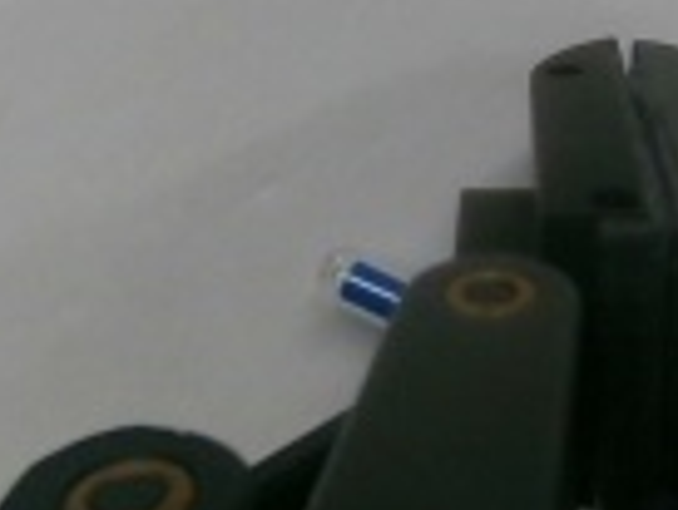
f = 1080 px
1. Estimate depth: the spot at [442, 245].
0.109 m.
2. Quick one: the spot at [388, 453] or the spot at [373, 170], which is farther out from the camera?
The spot at [373, 170].
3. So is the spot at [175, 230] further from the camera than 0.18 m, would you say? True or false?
False.
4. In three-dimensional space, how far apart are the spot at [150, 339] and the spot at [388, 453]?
0.053 m.
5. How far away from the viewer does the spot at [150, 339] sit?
0.113 m.
